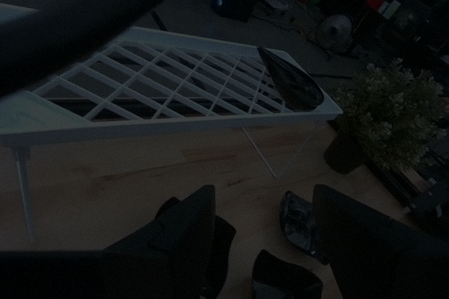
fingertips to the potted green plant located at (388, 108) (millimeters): 404
